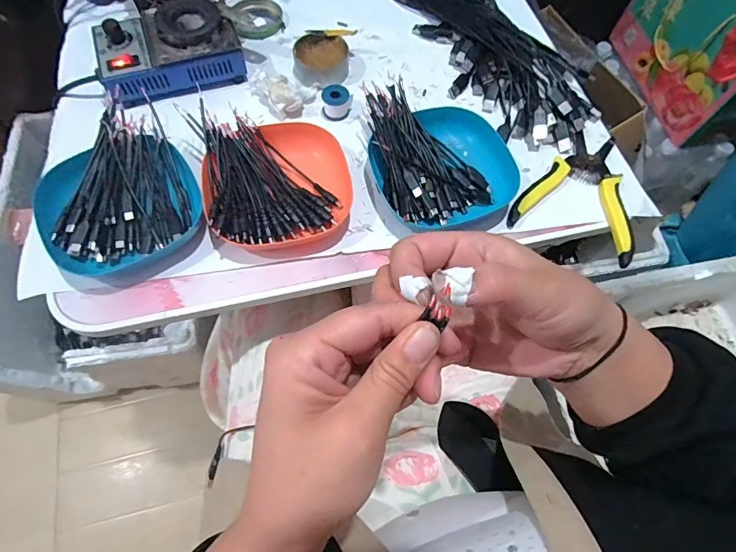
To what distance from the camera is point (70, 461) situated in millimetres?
798

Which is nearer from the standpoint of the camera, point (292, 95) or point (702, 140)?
point (292, 95)

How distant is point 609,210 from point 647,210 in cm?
4.4

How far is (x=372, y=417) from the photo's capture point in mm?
183

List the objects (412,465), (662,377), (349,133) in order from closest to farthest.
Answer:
(662,377)
(412,465)
(349,133)

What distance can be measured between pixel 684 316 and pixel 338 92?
725 mm

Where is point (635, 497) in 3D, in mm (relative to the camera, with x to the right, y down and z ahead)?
(169, 140, 276)

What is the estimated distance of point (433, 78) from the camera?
52.2cm

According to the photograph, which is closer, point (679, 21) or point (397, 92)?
point (397, 92)

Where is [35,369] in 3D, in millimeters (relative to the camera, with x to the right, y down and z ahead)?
(-575, 162, 756)

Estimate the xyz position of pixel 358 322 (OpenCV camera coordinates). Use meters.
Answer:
(-0.004, 0.021, 0.194)

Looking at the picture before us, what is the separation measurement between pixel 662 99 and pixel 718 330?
462 mm

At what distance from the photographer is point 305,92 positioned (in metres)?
0.50

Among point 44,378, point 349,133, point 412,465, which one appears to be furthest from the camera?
point 44,378

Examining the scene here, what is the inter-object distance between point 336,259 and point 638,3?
0.94 m

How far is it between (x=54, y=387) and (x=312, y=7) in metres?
0.75

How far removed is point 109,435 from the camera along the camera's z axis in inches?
32.57

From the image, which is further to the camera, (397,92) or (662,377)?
(397,92)

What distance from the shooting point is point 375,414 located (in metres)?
0.18

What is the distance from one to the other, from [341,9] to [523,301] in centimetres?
53.3

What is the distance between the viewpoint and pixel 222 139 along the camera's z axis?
42.4cm

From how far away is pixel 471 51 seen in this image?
20.51 inches

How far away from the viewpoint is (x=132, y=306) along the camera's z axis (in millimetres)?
392
